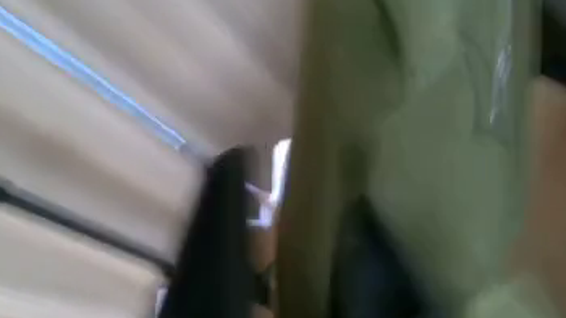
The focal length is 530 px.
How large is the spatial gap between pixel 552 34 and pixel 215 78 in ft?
2.183

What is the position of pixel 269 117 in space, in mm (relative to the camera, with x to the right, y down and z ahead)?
(-34, -92, 1183)

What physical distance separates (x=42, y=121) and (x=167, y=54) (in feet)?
0.770

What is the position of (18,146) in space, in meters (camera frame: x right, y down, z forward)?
(-0.429, -0.022, 0.825)

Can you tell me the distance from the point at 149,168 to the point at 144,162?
35 mm

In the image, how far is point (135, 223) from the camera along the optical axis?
107.9 cm

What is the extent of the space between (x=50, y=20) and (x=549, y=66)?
3.149ft

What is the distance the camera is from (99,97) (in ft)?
2.685

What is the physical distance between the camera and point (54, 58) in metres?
0.739

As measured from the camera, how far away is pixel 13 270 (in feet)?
3.006

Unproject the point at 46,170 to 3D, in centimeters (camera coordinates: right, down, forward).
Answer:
(-40.6, 1.9, 87.4)

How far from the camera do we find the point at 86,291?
3.569 ft

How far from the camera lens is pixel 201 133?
102.7 centimetres

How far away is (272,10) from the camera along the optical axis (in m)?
1.029

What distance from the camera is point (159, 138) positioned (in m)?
0.951

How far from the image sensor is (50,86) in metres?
0.761

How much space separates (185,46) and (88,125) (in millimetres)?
214
